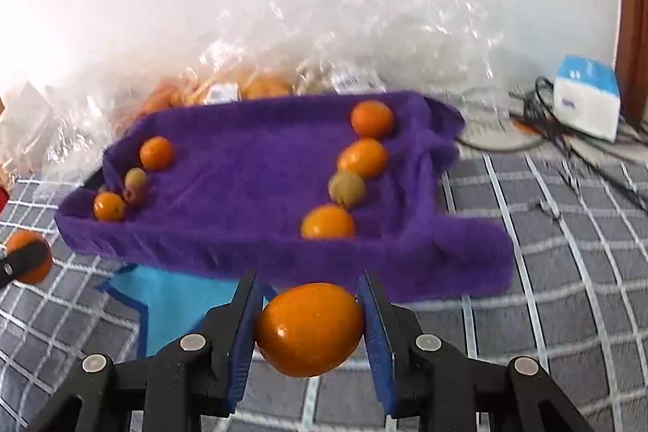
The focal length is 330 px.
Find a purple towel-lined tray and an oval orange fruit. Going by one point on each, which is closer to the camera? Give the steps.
Purple towel-lined tray: pixel (254, 165), depth ≈ 31.5 cm
Oval orange fruit: pixel (329, 221), depth ≈ 20.5 cm
Compare the depths: 20.5 < 31.5
Closer to the camera: oval orange fruit
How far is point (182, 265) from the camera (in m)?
0.222
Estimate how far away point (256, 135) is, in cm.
36.1
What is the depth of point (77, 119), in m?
0.403
